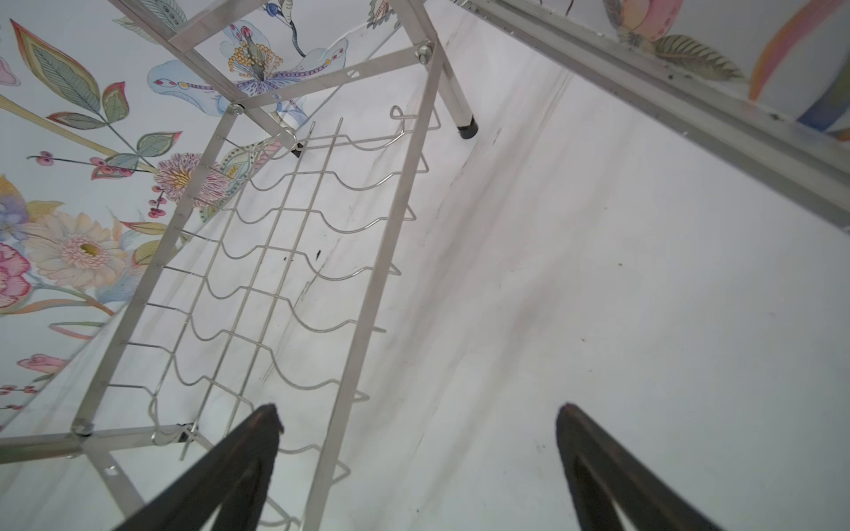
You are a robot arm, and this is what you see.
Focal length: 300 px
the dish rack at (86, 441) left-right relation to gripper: Left
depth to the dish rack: 224 mm
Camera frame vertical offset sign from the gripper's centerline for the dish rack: Down
